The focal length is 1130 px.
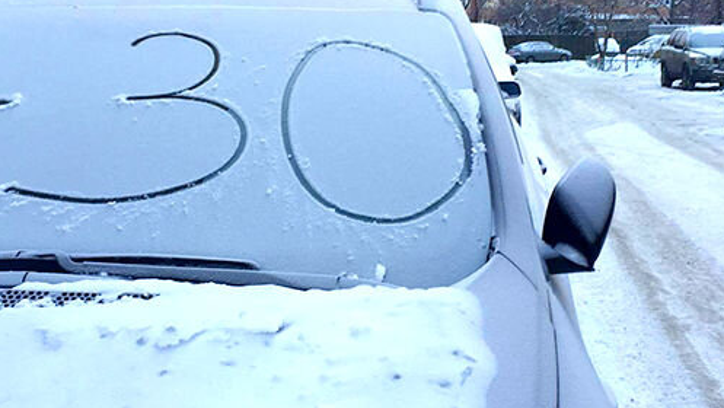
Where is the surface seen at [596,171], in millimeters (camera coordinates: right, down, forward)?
(567, -79, 2761)

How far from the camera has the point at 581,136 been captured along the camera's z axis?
16827 millimetres

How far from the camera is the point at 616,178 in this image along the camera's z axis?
11.8m

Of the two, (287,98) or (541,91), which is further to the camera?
(541,91)

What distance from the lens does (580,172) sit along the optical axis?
108 inches

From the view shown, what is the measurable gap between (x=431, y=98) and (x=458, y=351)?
94 centimetres

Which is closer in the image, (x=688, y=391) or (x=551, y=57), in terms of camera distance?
(x=688, y=391)

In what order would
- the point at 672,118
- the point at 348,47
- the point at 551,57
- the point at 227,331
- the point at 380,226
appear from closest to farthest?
the point at 227,331, the point at 380,226, the point at 348,47, the point at 672,118, the point at 551,57

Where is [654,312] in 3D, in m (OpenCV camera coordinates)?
(1.64, 0.61, 6.41)

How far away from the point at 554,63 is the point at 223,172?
53.6m

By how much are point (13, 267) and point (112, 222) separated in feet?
0.77

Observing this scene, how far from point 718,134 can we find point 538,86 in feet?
46.2

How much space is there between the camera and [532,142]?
50.9 ft

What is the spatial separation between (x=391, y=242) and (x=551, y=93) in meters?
25.2

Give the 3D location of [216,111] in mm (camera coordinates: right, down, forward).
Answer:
(-345, -219, 2673)

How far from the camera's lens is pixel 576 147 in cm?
1522

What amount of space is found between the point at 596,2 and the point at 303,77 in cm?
4845

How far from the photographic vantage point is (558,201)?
8.58 feet

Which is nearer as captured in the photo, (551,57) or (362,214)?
(362,214)

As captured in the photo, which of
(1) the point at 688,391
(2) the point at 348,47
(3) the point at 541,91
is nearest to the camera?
(2) the point at 348,47

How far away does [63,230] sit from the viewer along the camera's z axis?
7.80 feet

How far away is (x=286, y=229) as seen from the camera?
94.2 inches

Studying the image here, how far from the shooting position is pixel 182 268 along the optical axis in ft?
7.50
